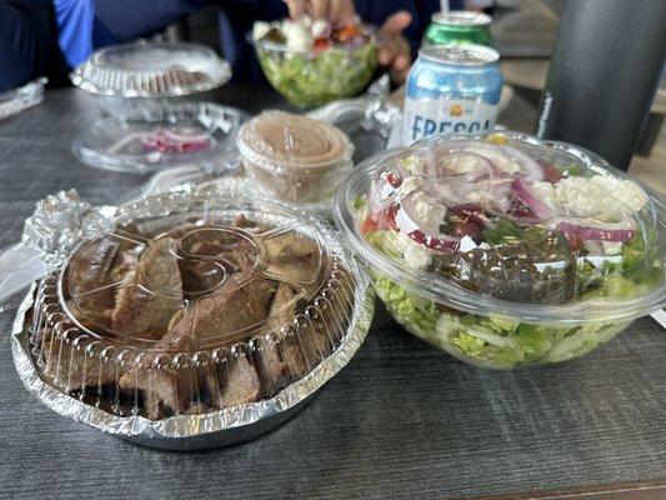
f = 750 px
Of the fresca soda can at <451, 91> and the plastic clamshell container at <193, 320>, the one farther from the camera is the fresca soda can.
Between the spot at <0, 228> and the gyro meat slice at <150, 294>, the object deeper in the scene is the spot at <0, 228>.
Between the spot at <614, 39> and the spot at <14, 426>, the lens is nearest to the spot at <14, 426>.
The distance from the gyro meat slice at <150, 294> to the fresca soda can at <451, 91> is 0.25 m.
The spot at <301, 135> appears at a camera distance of 0.56 m.
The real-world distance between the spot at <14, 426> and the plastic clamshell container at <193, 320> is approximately 0.11 m.
